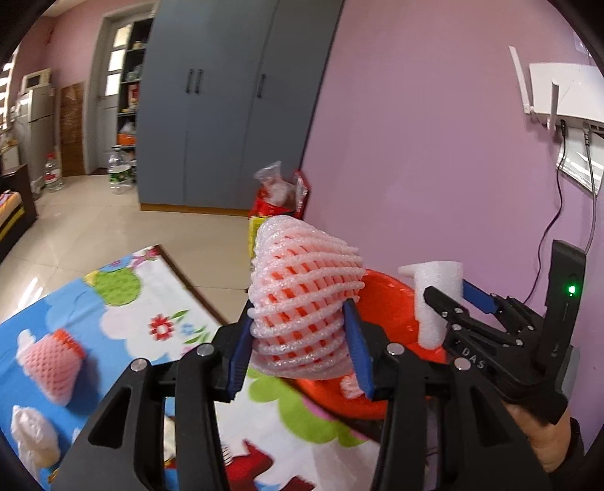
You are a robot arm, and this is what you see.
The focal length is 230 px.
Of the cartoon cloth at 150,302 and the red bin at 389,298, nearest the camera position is the cartoon cloth.
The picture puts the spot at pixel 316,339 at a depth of 10.0cm.
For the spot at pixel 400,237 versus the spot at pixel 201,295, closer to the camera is the spot at pixel 201,295.
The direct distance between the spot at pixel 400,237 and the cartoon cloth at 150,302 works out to 55.4cm.
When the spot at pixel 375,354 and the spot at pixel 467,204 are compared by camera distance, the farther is the spot at pixel 467,204.
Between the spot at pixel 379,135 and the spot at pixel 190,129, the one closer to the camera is the spot at pixel 379,135.
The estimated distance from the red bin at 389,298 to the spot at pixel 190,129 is 148.9cm.
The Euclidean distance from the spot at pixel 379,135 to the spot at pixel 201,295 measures 67.3cm.
